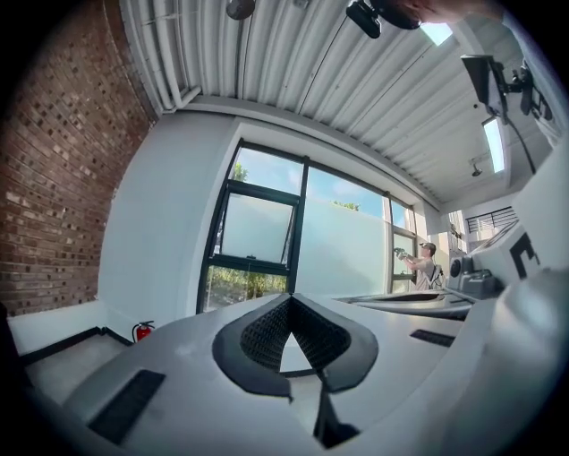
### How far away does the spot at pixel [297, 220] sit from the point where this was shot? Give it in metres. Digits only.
1.52

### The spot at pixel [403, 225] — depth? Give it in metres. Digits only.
2.17

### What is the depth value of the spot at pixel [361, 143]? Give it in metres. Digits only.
1.62

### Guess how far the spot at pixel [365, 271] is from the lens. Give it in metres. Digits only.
1.75

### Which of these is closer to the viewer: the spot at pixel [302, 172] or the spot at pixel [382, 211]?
spot at pixel [302, 172]

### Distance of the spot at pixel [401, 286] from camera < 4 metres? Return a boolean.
true

